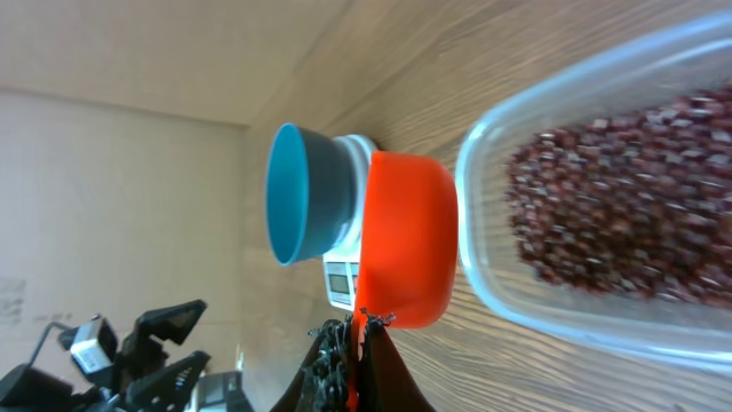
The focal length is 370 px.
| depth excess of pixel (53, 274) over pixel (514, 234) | 28.9 inches |
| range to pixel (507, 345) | 10.8 inches |
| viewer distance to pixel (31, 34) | 25.1 inches |
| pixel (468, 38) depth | 12.7 inches |
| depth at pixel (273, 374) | 32.2 inches |
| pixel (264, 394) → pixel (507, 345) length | 30.6 inches |
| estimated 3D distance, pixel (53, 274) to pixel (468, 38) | 45.2 inches |
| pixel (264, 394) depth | 34.7 inches |
